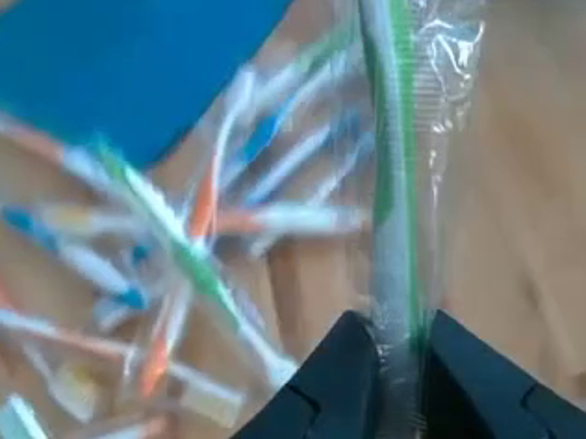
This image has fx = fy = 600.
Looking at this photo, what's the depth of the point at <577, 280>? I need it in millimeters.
290 mm
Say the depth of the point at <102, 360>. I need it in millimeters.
305 mm
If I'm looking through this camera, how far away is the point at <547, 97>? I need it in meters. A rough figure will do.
0.34 m
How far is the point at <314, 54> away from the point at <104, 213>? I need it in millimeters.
156 mm
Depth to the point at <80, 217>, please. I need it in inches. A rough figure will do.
13 in
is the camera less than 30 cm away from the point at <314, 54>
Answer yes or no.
No
